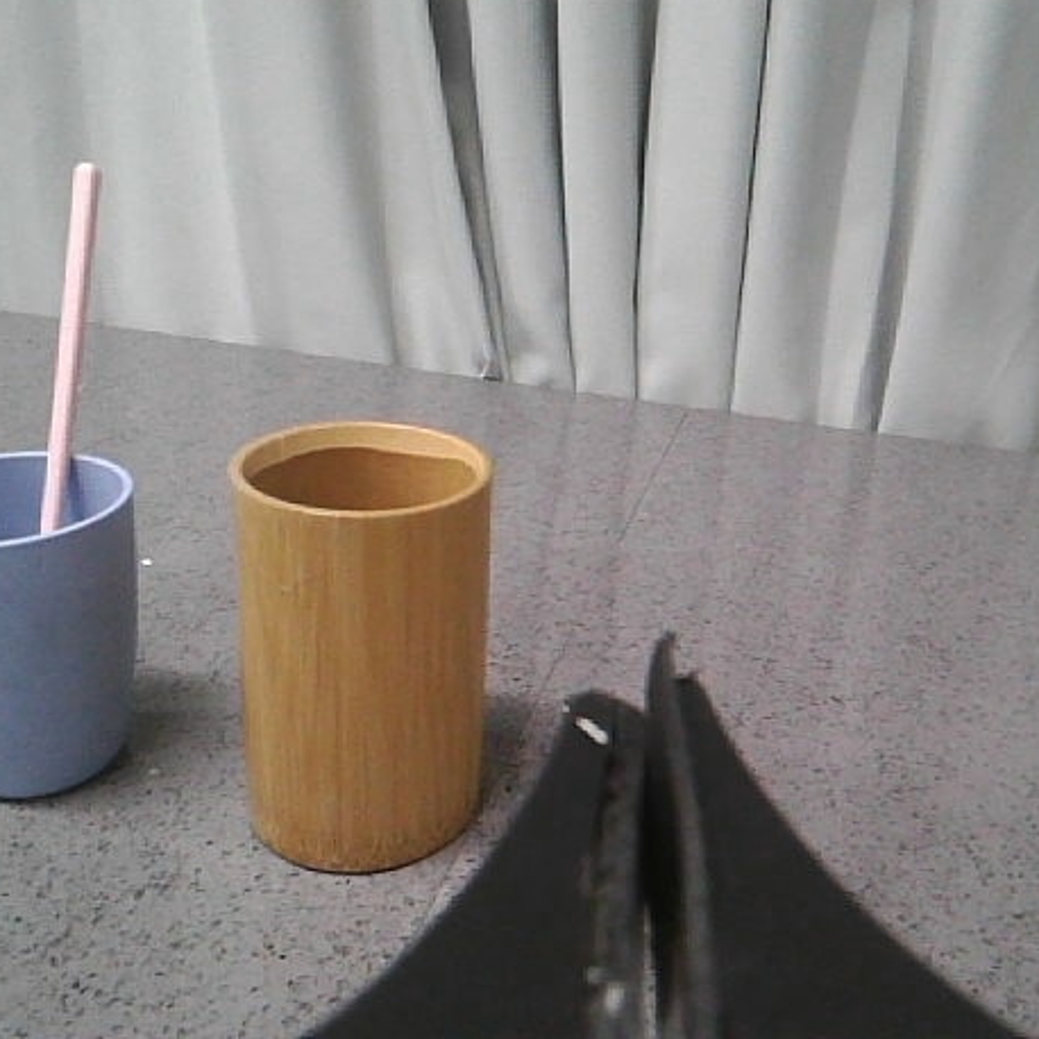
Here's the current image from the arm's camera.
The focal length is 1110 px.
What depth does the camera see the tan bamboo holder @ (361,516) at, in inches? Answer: That's 12.7 in.
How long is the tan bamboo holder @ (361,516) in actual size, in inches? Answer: close to 5.9 in
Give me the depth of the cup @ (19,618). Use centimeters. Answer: I'd estimate 35.7 cm.
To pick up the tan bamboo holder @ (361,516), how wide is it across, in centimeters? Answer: About 7.6 cm across.
